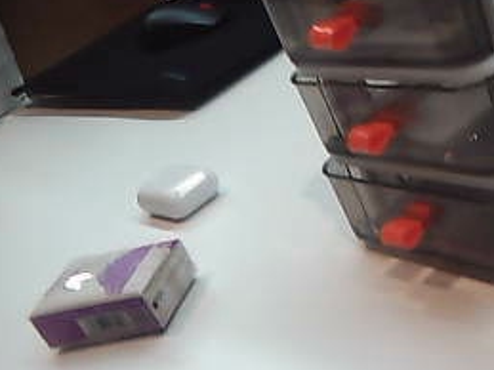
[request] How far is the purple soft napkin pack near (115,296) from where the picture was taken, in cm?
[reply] It's roughly 45.9 cm from the lens.
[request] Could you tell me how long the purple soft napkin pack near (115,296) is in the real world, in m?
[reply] I'd put the purple soft napkin pack near (115,296) at 0.091 m.
